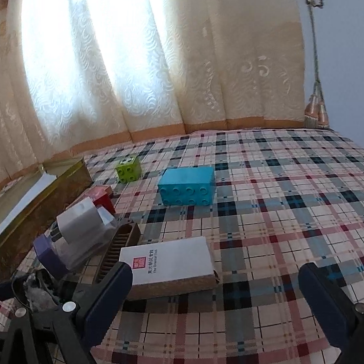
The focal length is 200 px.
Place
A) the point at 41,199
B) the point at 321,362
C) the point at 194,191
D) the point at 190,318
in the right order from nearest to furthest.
the point at 321,362, the point at 190,318, the point at 194,191, the point at 41,199

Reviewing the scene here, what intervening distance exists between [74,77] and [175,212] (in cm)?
48.0

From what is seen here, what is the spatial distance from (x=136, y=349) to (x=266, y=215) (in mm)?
181

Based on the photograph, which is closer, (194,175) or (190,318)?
(190,318)

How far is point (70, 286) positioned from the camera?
0.543 feet

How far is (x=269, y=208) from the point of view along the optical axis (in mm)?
210

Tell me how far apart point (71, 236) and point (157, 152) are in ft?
0.905

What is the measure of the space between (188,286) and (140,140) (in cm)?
44.6

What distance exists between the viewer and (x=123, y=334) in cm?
11.8

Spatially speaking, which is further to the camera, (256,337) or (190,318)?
(190,318)

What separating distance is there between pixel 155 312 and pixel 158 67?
1.493 feet

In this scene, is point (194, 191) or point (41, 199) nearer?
point (194, 191)

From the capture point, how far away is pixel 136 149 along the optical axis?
476 millimetres

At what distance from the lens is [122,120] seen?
0.498m

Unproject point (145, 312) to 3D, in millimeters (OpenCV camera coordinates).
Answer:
(-33, 100, 133)

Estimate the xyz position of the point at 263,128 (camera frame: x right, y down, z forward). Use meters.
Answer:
(0.197, -0.138, 0.462)

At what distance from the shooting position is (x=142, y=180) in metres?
0.327

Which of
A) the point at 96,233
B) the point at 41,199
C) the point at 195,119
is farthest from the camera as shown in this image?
the point at 195,119

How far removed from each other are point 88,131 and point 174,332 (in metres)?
0.553

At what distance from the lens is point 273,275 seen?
13.8 centimetres

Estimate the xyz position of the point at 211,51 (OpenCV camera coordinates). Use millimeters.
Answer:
(52, -292, 380)

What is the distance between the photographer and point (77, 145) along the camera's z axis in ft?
1.847

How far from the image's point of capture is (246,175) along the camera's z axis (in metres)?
0.280
